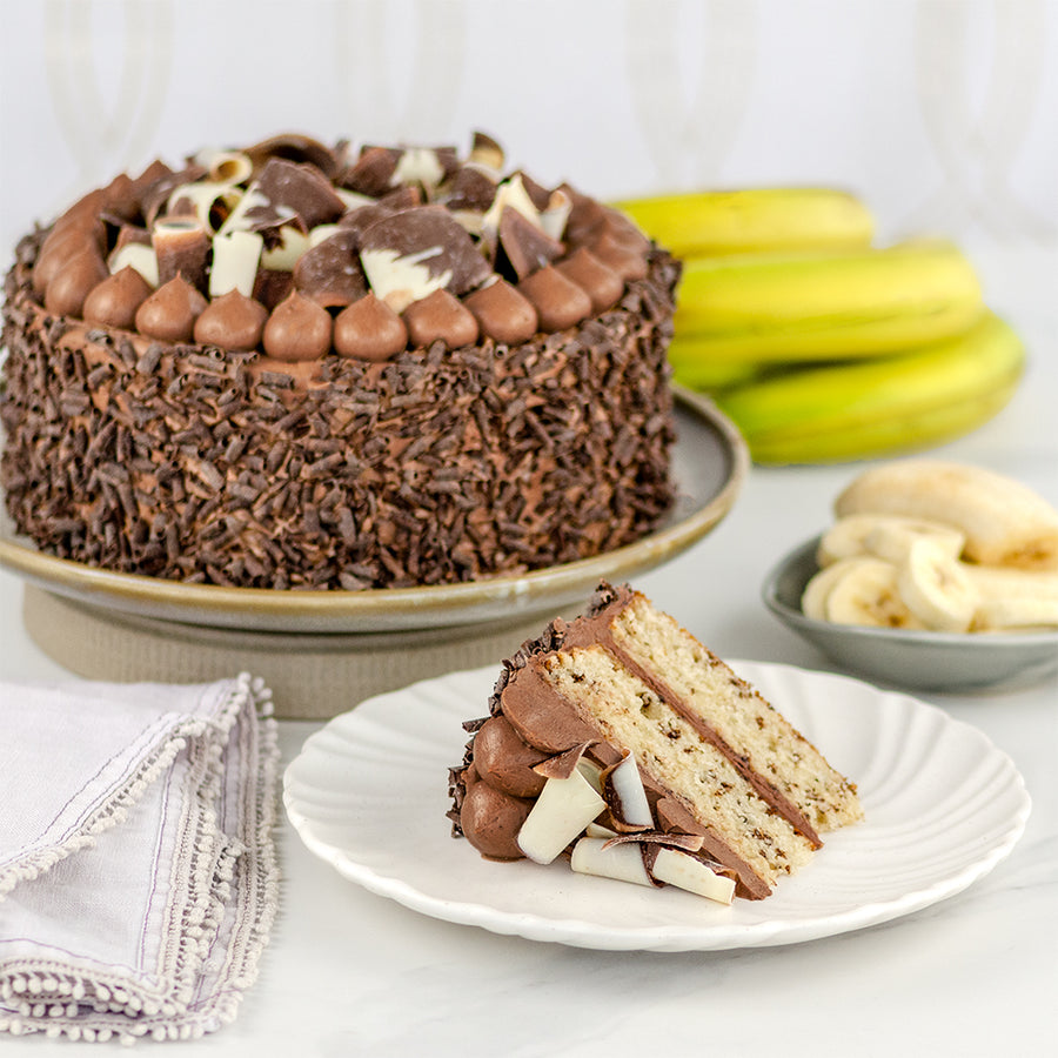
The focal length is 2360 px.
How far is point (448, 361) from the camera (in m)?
0.696
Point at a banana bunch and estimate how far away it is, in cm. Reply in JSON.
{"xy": [829, 326], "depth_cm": 92.2}
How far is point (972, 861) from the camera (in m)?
0.620
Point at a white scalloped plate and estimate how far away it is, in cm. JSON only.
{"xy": [842, 885], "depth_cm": 62.6}
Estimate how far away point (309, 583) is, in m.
0.702
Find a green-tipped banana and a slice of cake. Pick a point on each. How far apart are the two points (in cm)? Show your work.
Green-tipped banana: pixel (879, 400), depth ≈ 93.8 cm
Slice of cake: pixel (643, 761), depth ≈ 63.9 cm
Difference across the image ≈ 15.7 cm
Depth difference = 93.8 - 63.9 = 29.9 cm
Distance = √(difference across the image² + depth difference²) = √(15.7² + 29.9²) = 33.8 cm
